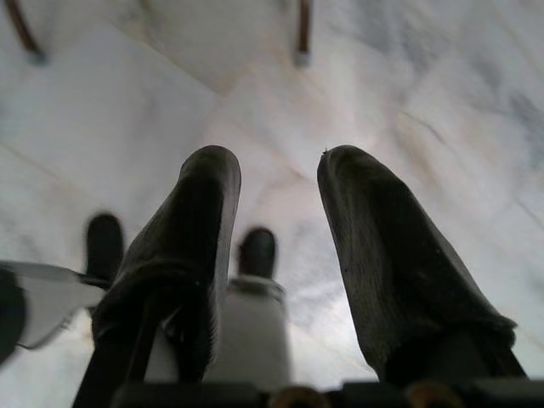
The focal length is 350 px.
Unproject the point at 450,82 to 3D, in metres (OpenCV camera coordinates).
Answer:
(0.323, -0.213, 0.616)

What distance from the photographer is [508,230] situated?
2.100ft

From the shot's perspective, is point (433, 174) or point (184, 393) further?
point (433, 174)

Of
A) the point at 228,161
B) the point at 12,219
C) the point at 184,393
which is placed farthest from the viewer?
the point at 12,219

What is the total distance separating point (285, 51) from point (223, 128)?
17.3cm

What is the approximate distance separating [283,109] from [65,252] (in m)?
0.462

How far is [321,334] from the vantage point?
0.631m

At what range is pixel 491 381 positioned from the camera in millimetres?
55

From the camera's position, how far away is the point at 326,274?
2.050ft

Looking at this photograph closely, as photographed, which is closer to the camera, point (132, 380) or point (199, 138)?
point (132, 380)

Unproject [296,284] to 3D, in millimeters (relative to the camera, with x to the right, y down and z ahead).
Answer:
(45, 152, 624)

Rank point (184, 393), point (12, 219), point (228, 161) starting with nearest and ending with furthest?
point (184, 393), point (228, 161), point (12, 219)

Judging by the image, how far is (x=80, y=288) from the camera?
42.6 centimetres

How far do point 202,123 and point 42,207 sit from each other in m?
0.317

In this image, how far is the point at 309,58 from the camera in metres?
0.601

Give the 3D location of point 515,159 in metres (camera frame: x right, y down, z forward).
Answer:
(0.450, -0.076, 0.631)

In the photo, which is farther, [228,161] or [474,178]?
[474,178]

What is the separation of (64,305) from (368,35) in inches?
24.30

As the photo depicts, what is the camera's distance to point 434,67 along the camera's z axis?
613mm

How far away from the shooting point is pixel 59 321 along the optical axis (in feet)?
1.284

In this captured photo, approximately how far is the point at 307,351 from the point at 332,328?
63 millimetres

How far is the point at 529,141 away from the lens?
630 mm

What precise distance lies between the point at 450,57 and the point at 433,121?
117 millimetres
